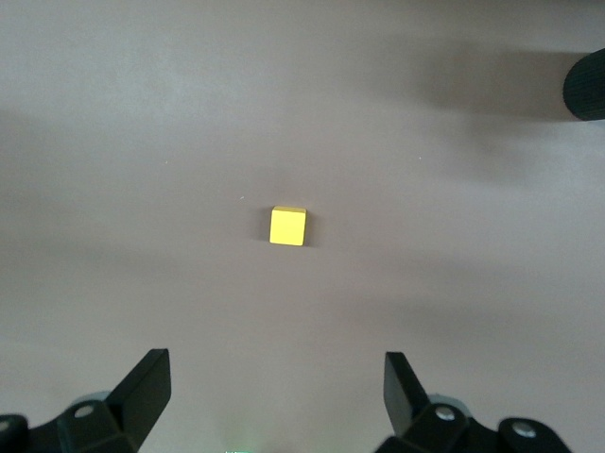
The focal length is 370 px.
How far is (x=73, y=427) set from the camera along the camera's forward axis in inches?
3.92

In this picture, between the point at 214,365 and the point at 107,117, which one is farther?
the point at 214,365

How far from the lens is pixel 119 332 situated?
638 millimetres

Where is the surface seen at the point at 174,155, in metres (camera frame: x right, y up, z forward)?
(-0.205, 0.114, 0.572)

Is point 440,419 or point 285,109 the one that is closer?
point 440,419

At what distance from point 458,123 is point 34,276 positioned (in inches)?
29.11

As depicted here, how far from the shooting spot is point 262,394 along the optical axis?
655 millimetres

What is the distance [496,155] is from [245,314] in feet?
1.570

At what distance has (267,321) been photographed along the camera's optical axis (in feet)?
2.051

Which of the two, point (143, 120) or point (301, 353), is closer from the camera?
point (143, 120)

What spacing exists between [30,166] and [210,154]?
29.4cm

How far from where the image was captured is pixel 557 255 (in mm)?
586

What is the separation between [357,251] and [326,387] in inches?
10.06

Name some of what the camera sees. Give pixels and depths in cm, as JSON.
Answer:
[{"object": "block", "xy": [287, 226], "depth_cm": 54.2}]

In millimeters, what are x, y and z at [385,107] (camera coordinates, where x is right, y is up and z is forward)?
(121, 182, 548)

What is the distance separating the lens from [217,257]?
604 millimetres

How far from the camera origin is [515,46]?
52.5cm

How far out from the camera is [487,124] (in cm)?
54.9
